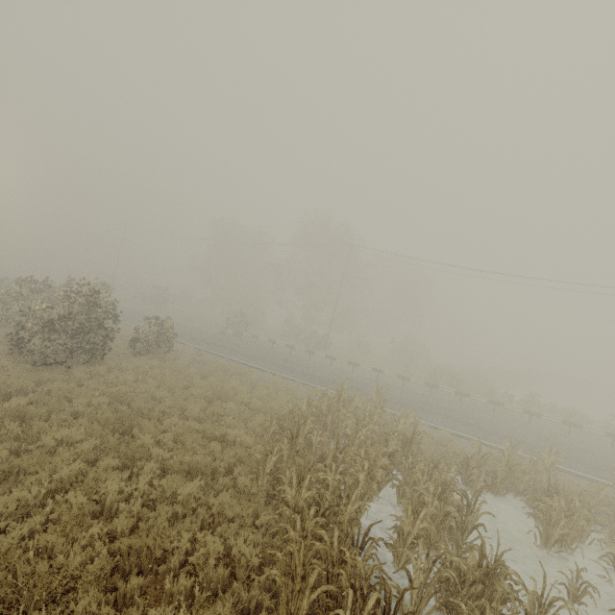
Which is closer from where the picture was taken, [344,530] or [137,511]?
[344,530]

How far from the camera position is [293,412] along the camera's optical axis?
36.9 feet

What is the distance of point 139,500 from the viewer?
6.23 m

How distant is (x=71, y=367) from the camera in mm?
13289

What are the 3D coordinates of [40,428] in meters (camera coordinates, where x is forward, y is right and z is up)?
(7.76, -6.73, -3.04)

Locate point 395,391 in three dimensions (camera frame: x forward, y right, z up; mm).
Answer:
(20297, 5804, -5550)

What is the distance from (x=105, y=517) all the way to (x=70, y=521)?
955mm

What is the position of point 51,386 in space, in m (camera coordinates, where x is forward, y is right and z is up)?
(10.30, -8.58, -2.66)

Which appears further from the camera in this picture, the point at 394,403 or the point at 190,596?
the point at 394,403

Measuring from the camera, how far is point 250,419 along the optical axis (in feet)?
36.9

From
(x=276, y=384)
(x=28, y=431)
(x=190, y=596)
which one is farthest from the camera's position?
(x=276, y=384)

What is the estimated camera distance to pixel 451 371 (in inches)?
1187

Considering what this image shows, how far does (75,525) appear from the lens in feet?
17.8

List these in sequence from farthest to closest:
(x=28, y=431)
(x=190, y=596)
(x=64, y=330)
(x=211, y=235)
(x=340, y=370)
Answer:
(x=211, y=235), (x=340, y=370), (x=64, y=330), (x=28, y=431), (x=190, y=596)

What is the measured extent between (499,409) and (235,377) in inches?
723

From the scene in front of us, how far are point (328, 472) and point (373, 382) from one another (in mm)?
14952

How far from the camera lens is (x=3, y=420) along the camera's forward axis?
787 centimetres

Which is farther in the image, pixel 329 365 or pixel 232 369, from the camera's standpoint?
pixel 329 365

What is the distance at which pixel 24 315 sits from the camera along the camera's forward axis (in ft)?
42.5

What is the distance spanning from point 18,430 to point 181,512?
484cm

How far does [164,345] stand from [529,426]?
2254 centimetres
